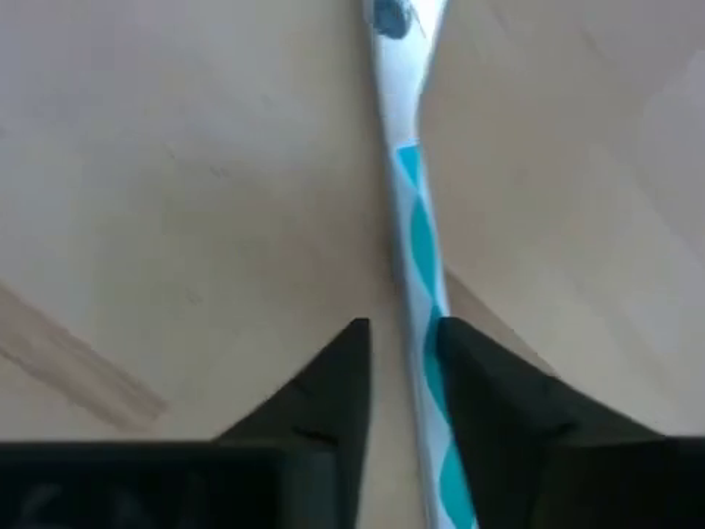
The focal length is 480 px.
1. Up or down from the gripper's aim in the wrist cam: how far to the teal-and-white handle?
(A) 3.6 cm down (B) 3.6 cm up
A
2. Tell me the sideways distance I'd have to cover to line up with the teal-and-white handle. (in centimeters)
0.9 cm right
